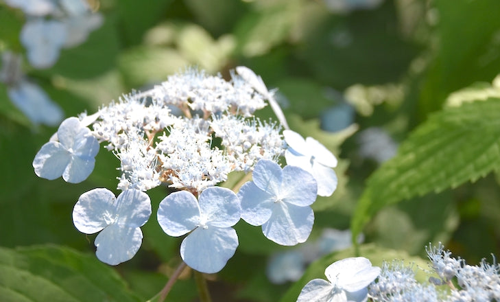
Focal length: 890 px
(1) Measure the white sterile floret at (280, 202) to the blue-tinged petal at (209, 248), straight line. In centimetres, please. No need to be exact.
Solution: 3 centimetres
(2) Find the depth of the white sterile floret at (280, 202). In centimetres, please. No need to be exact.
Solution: 27 centimetres
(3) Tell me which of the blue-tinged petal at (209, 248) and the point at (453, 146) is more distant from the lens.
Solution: the point at (453, 146)
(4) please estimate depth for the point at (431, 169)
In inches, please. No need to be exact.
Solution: 14 inches
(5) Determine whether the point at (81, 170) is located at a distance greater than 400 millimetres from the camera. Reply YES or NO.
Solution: NO
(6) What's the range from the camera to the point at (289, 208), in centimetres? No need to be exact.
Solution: 27 centimetres
